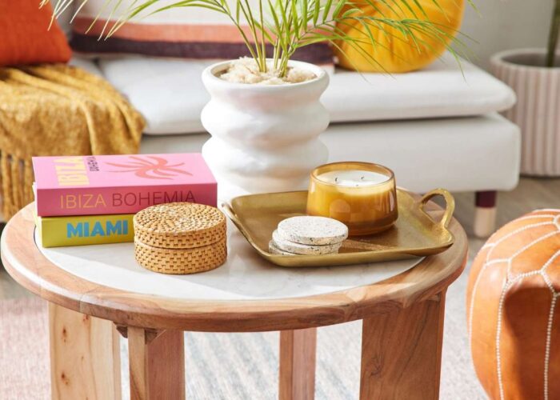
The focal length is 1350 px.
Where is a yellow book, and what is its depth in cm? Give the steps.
Location: (85, 230)
Opposite edges: (38, 231), (133, 228)
Apparent size = √((133 − 38)² + (231 − 228)²) = 95 px
Actual size ≈ 15.8 cm
Distance = focal length × actual size / apparent size = 1350 × 15.8 / 95 = 224.5 cm
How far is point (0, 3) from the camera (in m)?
3.69
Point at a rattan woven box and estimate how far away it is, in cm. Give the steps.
Location: (180, 238)
Opposite edges: (134, 238), (225, 238)
Apparent size = 225 − 134 = 91 px
Actual size ≈ 14.4 cm
Distance = focal length × actual size / apparent size = 1350 × 14.4 / 91 = 213.6 cm
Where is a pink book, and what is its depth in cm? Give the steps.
Location: (119, 182)
Opposite edges: (36, 187), (214, 179)
Apparent size = √((214 − 36)² + (187 − 179)²) = 178 px
Actual size ≈ 30.0 cm
Distance = focal length × actual size / apparent size = 1350 × 30.0 / 178 = 227.5 cm
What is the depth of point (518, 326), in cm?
258.8
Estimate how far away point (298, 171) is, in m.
2.38
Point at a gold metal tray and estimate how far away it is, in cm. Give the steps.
Location: (353, 248)
Opposite edges: (228, 216), (452, 234)
Apparent size = √((452 − 228)² + (234 − 216)²) = 225 px
Actual size ≈ 38.1 cm
Distance = focal length × actual size / apparent size = 1350 × 38.1 / 225 = 228.6 cm
